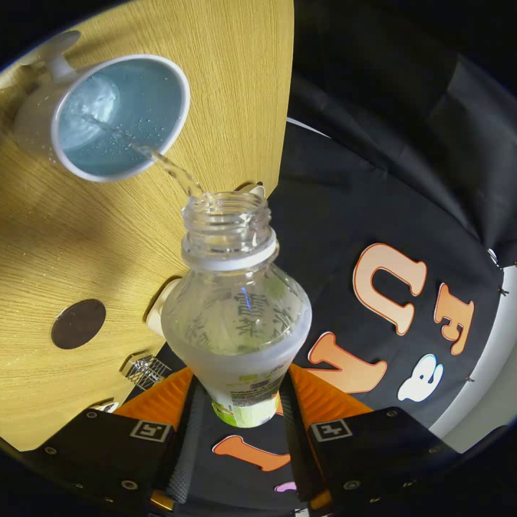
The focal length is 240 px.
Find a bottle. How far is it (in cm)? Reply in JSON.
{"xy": [235, 314], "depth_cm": 8.0}
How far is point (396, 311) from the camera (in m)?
0.677
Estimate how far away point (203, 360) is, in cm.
8.0
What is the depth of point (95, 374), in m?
0.401
